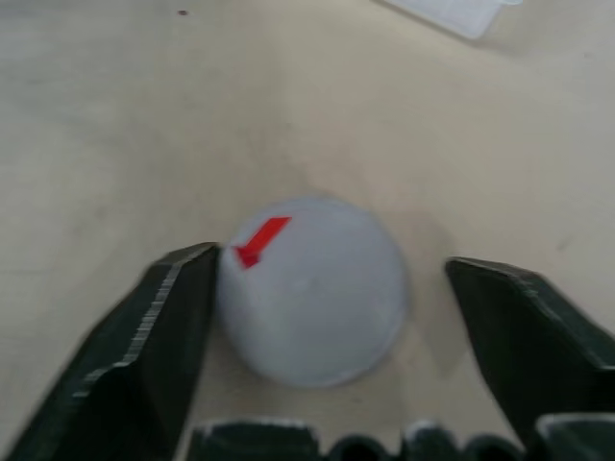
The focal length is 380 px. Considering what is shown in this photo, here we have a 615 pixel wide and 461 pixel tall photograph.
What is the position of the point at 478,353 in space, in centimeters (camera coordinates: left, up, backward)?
(-3.9, -2.7, -8.3)

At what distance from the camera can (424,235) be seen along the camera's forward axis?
10.9 cm

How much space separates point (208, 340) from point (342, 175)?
6.3 cm

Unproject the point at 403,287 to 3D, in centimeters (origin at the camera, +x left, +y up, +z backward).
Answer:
(-2.6, -1.5, -9.6)

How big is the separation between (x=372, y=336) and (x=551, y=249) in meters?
0.059

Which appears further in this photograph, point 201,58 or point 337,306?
point 201,58

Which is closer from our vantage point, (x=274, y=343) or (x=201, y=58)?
(x=274, y=343)

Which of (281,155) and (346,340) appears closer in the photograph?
(346,340)

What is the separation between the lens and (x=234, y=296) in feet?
0.305

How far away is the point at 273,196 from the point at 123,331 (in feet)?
0.208

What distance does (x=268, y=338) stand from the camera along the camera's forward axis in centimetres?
9.2

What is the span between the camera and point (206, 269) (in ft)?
0.287

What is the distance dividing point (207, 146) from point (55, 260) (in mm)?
54

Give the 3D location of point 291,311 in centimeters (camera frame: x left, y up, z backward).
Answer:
(0.3, -2.0, -9.1)

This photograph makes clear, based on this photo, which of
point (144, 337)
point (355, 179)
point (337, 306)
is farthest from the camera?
point (355, 179)

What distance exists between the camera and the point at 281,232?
9.6 cm

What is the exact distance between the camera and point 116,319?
2.51 inches

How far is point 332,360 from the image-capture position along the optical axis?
0.302 feet

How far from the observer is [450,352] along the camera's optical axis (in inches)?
3.81

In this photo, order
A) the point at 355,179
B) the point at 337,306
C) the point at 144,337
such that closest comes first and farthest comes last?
the point at 144,337 < the point at 337,306 < the point at 355,179

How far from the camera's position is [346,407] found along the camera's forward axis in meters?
0.091

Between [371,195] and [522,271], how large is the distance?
0.049 m
